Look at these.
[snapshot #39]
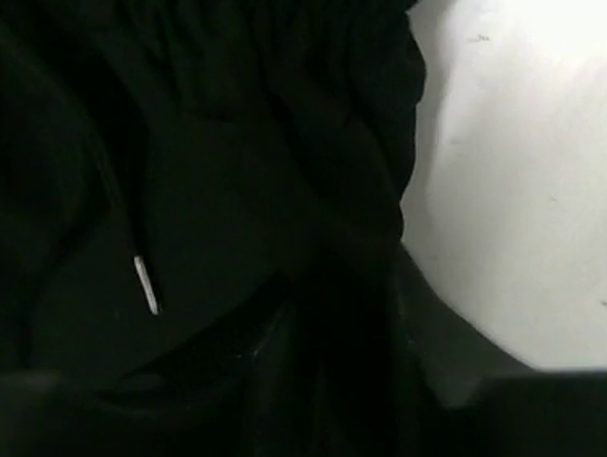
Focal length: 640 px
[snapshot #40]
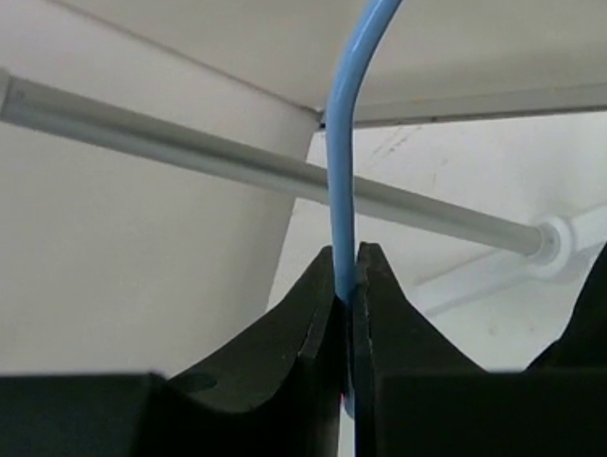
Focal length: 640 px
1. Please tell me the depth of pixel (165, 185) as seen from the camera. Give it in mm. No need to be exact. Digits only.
922
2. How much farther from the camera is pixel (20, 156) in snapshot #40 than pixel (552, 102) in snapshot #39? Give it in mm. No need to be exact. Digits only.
704
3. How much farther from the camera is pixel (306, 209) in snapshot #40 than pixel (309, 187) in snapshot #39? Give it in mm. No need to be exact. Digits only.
778
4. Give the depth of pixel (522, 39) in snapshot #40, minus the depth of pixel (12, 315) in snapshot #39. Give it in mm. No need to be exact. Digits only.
316
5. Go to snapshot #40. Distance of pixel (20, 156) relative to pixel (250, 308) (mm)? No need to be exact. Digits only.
390
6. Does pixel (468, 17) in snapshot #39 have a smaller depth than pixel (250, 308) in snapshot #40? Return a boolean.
true
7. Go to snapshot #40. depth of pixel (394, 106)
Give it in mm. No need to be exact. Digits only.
802
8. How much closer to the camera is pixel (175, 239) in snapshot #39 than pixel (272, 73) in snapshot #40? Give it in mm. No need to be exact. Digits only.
704
